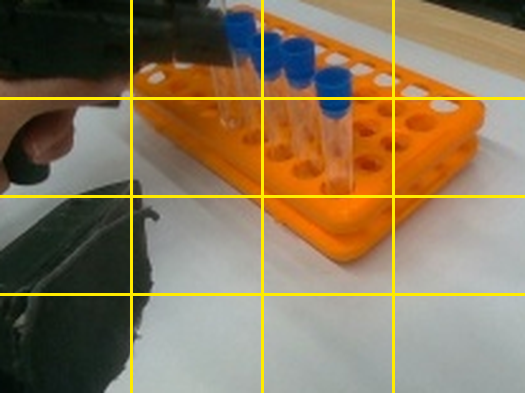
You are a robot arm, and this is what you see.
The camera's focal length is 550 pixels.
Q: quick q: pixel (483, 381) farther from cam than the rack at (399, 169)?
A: No
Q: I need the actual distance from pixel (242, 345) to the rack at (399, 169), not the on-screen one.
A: My estimate is 12 centimeters.
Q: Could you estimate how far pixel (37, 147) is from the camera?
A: Pixel (37, 147) sits about 29 centimeters away.
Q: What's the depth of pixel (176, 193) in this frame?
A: I'd estimate 38 centimeters.
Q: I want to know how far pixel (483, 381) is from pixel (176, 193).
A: About 22 centimeters apart.
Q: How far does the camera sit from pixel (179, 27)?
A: The depth is 28 centimeters.
